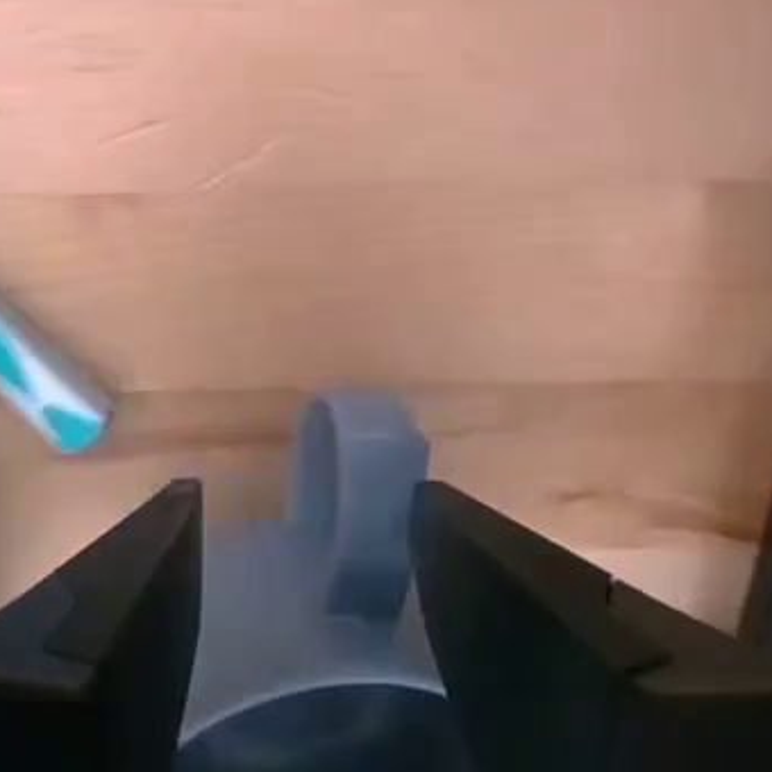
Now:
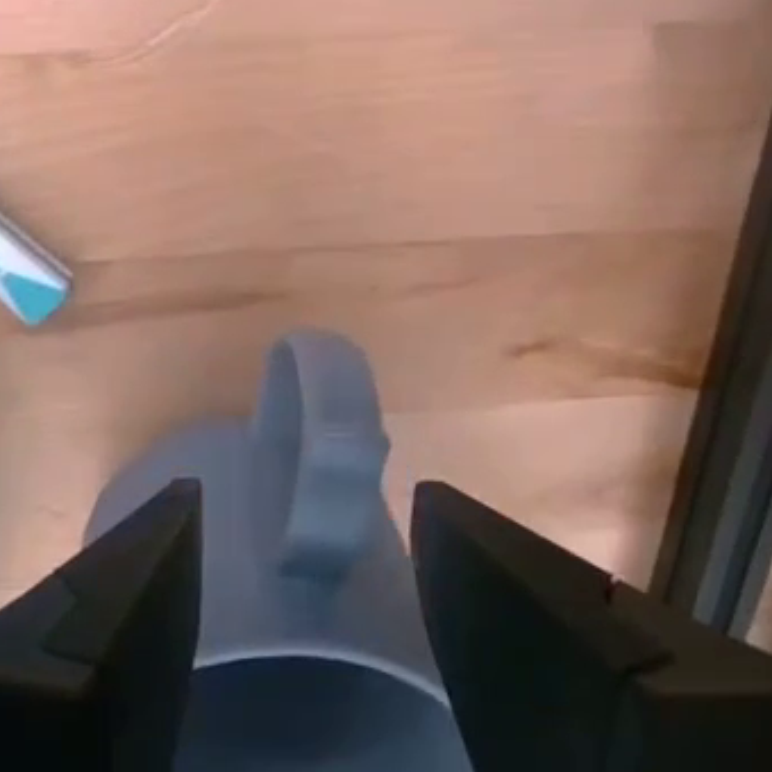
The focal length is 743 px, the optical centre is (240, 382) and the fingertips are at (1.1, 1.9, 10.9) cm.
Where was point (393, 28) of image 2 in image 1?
[443, 179]
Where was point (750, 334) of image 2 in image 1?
out of view
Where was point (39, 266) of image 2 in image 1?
[79, 396]
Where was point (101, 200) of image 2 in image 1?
[144, 334]
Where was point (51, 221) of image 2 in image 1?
[93, 352]
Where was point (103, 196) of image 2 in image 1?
[147, 330]
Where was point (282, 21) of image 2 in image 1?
[333, 170]
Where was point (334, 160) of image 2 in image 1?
[381, 302]
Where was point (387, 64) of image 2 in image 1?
[436, 213]
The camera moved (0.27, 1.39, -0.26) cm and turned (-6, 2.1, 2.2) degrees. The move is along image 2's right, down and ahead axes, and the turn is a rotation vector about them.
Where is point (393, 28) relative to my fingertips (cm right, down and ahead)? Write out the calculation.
Match in image 1: (443, 179)
Lens distortion: small
Without the rotation = (443, 179) rotated by (6, -2.1, -2.2) degrees = (411, 87)
Parallax in y = 87 − 28 = 59 px
Pixels from centre = 87 − 382 = -295 px
Depth = (focal length × move down − pixels from centre × move ahead) ÷ parallax = (743 × 1.39 − (-295) × (-0.26)) ÷ 59 = (1032.77 − 76.7) ÷ 59 = 956.07 ÷ 59 = 16.2 cm
Right of the camera = (x − centre x) × depth ÷ focal length = (393 − 240) × 16.2 ÷ 743 = 3.3 cm
Down from the camera = (y − centre y) × depth ÷ focal length = (28 − 382) × 16.2 ÷ 743 = -7.7 cm
Offset = (right, down, depth) − fingertips = (3.3, -7.7, 16.2) − (1.1, 1.9, 10.9) = (2.2, -9.6, 5.3) cm
Between the fingers? no
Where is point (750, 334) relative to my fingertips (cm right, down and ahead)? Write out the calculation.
Match in image 1: out of view, so can't triangulate
Depth ≈ 17.9 cm
Right of the camera = (x − centre x) × depth ÷ focal length = (750 − 240) × 17.9 ÷ 743 = 12.3 cm
Down from the camera = (y − centre y) × depth ÷ focal length = (334 − 382) × 17.9 ÷ 743 = -1.2 cm
Offset = (right, down, depth) − fingertips = (12.3, -1.2, 17.9) − (1.1, 1.9, 10.9) = (11.2, -3.1, 7.0) cm
Between the fingers? no
